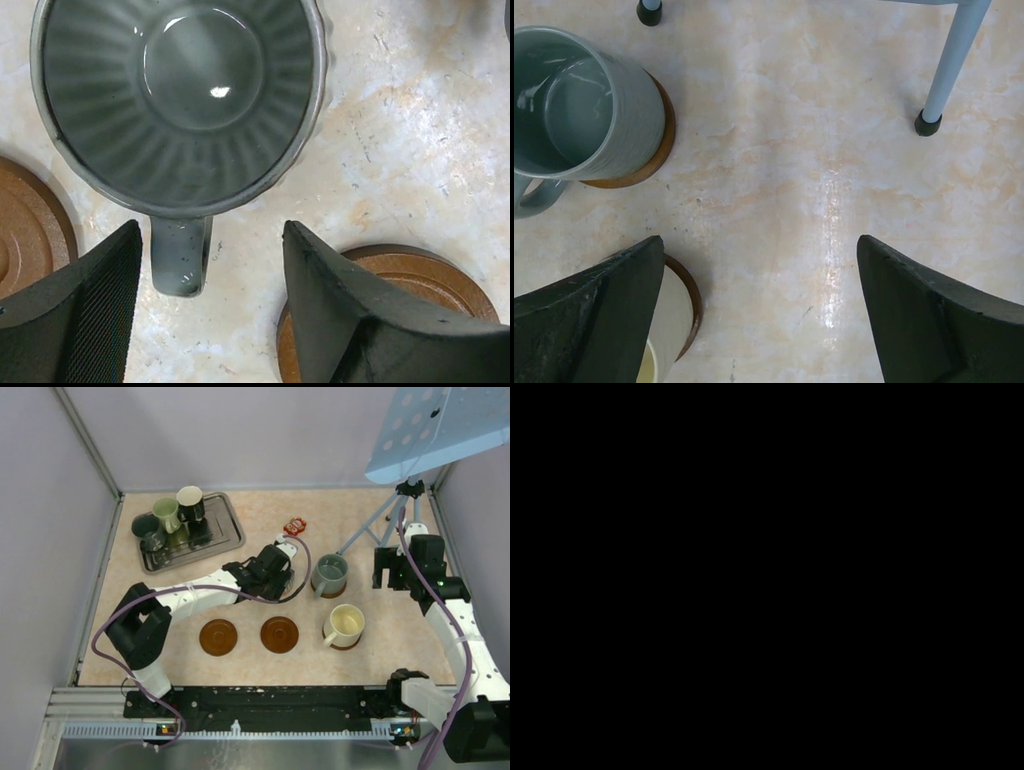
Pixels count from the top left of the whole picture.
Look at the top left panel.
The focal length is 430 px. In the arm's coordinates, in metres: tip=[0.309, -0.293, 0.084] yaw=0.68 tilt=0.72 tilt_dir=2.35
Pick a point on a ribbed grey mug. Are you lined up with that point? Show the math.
Ribbed grey mug: pixel (181, 67)
Spot straight below the gripper: (211, 232)
Offset right in the image ≈ -0.017 m
Offset up in the image ≈ 0.060 m
Image right, in the arm's axes = (cos(yaw), sin(yaw)) = (cos(0.68), sin(0.68)) = (0.778, 0.629)
Image up, in the arm's axes = (-sin(yaw), cos(yaw)) = (-0.629, 0.778)
Move = offset right × image right + offset up × image up = -0.017 × (0.778, 0.629) + 0.060 × (-0.629, 0.778) = (-0.051, 0.036) m
Goal = tip + move = (0.309, -0.293) + (-0.051, 0.036) = (0.258, -0.257) m
Length of the move = √((-0.051)² + 0.036²) = 0.062 m
Lined up (within 0.02 m)? 0.062 ≥ 0.02, so no
